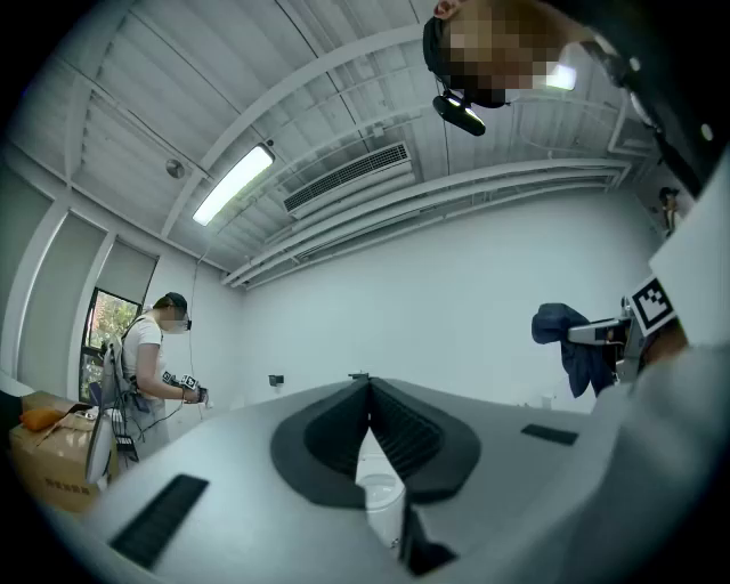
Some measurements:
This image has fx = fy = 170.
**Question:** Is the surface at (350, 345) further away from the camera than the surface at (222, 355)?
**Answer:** No.

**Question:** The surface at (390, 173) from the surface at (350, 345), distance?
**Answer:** Best guess: 1.62 m.

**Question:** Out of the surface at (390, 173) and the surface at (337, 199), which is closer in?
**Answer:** The surface at (390, 173) is closer.

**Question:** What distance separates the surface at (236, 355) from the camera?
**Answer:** The surface at (236, 355) sits about 2.22 m away.

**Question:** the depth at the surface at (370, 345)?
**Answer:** About 1.56 m.

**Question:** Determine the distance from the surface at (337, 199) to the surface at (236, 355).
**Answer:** ~2.66 m

